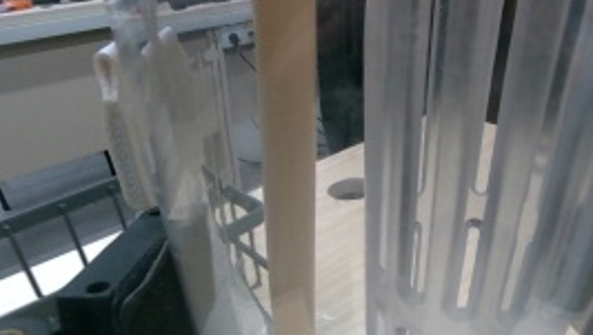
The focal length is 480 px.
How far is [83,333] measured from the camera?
2.70 inches

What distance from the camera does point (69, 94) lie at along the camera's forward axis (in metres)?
1.420

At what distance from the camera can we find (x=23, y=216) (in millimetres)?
263

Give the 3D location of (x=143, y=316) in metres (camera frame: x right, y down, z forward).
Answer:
(-0.023, 0.022, 0.073)

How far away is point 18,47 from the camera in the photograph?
4.334ft

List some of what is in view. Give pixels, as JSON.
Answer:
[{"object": "white slotted insert", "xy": [476, 198]}]

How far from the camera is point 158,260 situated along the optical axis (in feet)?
0.256

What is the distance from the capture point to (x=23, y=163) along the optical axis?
55.30 inches

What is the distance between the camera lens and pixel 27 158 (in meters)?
1.405

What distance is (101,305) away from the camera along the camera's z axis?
6.7cm

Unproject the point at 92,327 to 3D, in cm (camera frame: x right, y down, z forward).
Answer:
(-2.8, 2.2, 6.8)
